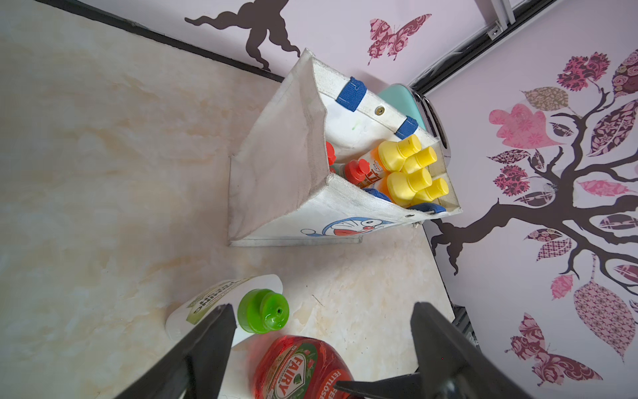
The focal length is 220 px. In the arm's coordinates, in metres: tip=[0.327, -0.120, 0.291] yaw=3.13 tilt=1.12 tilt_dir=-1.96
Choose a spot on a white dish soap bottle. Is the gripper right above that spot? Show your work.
White dish soap bottle: pixel (256, 298)
Spot straight below the gripper: (189, 323)
Offset right in the picture ≈ 0.010 m
Offset up in the picture ≈ 0.015 m
Picture right, in the arm's axes = (cos(yaw), sin(yaw)) = (cos(3.13), sin(3.13)) = (-1.000, 0.012)
Picture up, in the arm's axes = (-sin(yaw), cos(yaw)) = (-0.012, -1.000)
Move = offset right × picture right + offset up × picture up = 0.010 × (-1.000, 0.012) + 0.015 × (-0.012, -1.000) = (-0.010, -0.015) m
New position = tip + move = (0.327, -0.120) + (-0.010, -0.015) = (0.317, -0.135) m
Length of the move = √((-0.010)² + (-0.015)²) = 0.018 m
Lined up (within 0.02 m)? 0.018 < 0.02, so yes
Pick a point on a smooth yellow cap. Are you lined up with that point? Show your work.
Smooth yellow cap: pixel (437, 190)
Spot straight below the gripper: (189, 323)
Offset right in the picture ≈ 0.275 m
Offset up in the picture ≈ 0.178 m
Picture right, in the arm's axes = (cos(yaw), sin(yaw)) = (cos(3.13), sin(3.13)) = (-1.000, 0.012)
Picture up, in the arm's axes = (-sin(yaw), cos(yaw)) = (-0.012, -1.000)
Move = offset right × picture right + offset up × picture up = 0.275 × (-1.000, 0.012) + 0.178 × (-0.012, -1.000) = (-0.277, -0.175) m
New position = tip + move = (0.327, -0.120) + (-0.277, -0.175) = (0.050, -0.295) m
Length of the move = √((-0.277)² + (-0.175)²) = 0.328 m
Lined up (within 0.02 m)? 0.328 ≥ 0.02, so no
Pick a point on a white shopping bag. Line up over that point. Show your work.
White shopping bag: pixel (293, 204)
Spot straight below the gripper: (189, 323)
Offset right in the picture ≈ 0.041 m
Offset up in the picture ≈ 0.103 m
Picture right, in the arm's axes = (cos(yaw), sin(yaw)) = (cos(3.13), sin(3.13)) = (-1.000, 0.012)
Picture up, in the arm's axes = (-sin(yaw), cos(yaw)) = (-0.012, -1.000)
Move = offset right × picture right + offset up × picture up = 0.041 × (-1.000, 0.012) + 0.103 × (-0.012, -1.000) = (-0.042, -0.103) m
New position = tip + move = (0.327, -0.120) + (-0.042, -0.103) = (0.285, -0.223) m
Length of the move = √((-0.042)² + (-0.103)²) = 0.111 m
Lined up before moving (within 0.02 m)? 0.111 ≥ 0.02, so no
